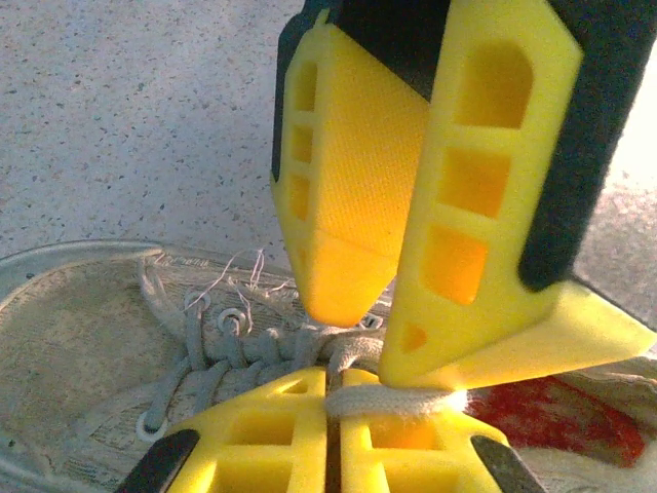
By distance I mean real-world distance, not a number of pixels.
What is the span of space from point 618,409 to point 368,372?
82 millimetres

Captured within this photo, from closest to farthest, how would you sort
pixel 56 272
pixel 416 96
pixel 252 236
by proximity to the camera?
pixel 416 96
pixel 56 272
pixel 252 236

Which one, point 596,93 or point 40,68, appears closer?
point 596,93

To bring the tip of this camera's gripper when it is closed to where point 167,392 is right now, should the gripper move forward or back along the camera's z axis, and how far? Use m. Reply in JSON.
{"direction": "forward", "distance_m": 0.026}

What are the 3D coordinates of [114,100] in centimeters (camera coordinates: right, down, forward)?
(-13.0, -8.9, 24.1)

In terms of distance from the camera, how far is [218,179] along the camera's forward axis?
218 millimetres

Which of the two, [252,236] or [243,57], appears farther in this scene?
[243,57]

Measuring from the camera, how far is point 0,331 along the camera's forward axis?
5.03 inches

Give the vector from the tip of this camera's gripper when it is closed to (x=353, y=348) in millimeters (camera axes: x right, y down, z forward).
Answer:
(5, -10, 0)

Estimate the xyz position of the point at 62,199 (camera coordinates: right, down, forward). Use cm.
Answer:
(-13.9, -2.4, 20.6)

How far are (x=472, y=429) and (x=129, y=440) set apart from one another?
3.93 inches

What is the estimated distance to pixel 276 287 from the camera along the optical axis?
0.463ft

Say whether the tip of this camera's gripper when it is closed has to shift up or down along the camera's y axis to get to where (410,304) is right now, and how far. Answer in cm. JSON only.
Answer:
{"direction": "up", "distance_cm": 2.5}

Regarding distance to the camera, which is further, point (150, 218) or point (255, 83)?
point (255, 83)

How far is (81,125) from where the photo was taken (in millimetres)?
230

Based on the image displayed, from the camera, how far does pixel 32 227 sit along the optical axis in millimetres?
198

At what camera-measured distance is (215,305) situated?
134mm

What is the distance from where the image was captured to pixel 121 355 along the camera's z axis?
0.141 metres

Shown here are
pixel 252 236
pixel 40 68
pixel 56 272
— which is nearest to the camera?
pixel 56 272

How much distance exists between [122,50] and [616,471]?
0.321m

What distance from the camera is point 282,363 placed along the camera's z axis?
110mm

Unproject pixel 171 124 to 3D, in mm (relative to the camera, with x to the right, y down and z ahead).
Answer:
(-92, -71, 234)

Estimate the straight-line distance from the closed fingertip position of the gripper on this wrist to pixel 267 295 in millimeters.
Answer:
53

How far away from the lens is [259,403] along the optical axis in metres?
0.073

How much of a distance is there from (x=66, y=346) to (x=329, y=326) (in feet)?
0.323

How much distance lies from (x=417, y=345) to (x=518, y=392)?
0.310 feet

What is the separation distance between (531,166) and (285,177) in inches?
2.21
